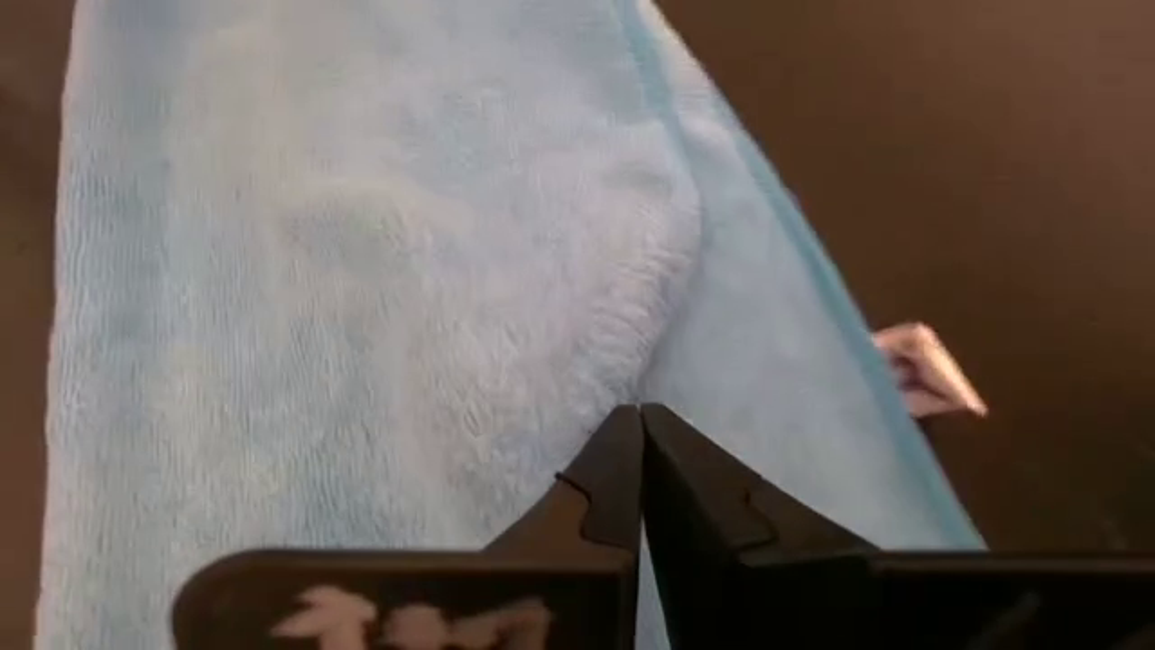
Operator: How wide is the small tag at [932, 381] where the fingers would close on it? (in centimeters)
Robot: 1.5 cm wide.
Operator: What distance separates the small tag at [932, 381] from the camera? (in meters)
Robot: I'd estimate 0.141 m.
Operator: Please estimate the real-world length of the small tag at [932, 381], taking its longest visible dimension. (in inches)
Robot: 0.9 in end to end.
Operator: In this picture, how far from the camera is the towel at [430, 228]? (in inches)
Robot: Maybe 6.4 in.
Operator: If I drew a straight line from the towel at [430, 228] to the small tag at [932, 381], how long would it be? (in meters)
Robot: Roughly 0.136 m.
